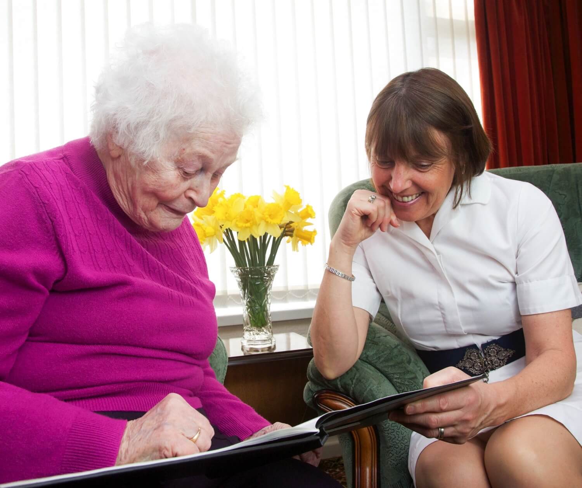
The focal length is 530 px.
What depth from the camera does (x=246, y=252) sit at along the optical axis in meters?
1.81

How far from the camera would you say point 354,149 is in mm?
2625

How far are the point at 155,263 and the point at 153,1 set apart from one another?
1.75m

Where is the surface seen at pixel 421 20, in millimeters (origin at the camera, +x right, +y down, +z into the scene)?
(682, -1164, 2762)

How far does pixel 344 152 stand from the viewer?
2.62m

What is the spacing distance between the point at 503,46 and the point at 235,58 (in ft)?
7.39

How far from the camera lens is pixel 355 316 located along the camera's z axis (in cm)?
141

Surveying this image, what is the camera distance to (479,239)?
4.35 ft

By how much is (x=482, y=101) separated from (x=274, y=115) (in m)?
1.14

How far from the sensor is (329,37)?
2588mm

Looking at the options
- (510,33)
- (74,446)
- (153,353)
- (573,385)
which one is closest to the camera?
(74,446)

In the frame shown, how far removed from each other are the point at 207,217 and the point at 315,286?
947mm

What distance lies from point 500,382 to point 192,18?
2019 millimetres

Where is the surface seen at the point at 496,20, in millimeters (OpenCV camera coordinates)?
(1073, -1169, 2773)

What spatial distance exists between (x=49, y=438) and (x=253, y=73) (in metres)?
0.76

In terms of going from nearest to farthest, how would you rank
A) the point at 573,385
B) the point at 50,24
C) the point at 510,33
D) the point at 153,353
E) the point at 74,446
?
the point at 74,446
the point at 153,353
the point at 573,385
the point at 50,24
the point at 510,33

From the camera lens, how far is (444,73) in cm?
133

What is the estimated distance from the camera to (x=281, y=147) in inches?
98.8

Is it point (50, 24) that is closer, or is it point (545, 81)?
point (50, 24)

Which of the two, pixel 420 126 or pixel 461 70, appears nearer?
pixel 420 126

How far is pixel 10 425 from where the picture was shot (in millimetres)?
728

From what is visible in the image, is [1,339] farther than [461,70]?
No

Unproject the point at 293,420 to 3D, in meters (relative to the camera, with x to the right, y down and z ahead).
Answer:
(0.01, 0.70, 2.11)
